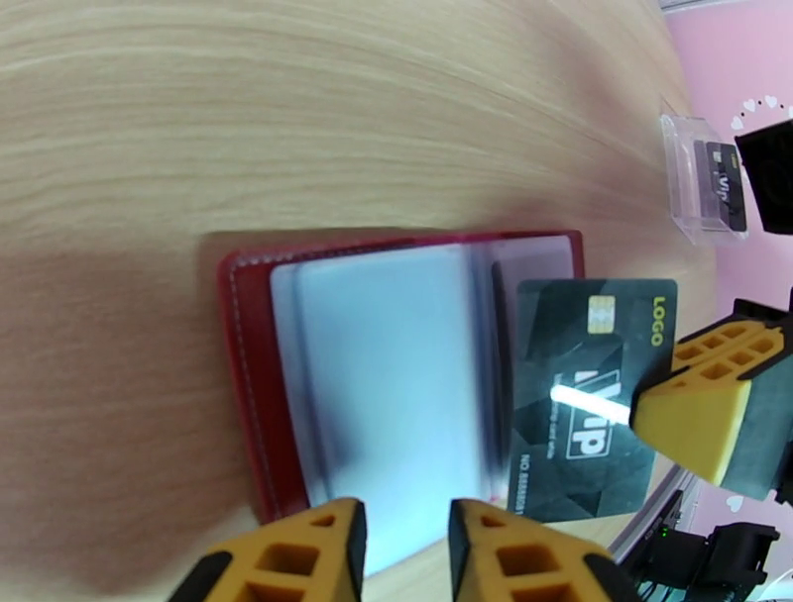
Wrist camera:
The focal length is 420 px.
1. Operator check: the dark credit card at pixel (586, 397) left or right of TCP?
Confirmed: right.
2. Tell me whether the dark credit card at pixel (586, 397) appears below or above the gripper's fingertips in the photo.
The dark credit card at pixel (586, 397) appears above the gripper's fingertips in the photo.
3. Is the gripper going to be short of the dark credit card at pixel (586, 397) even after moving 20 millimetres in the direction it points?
Yes
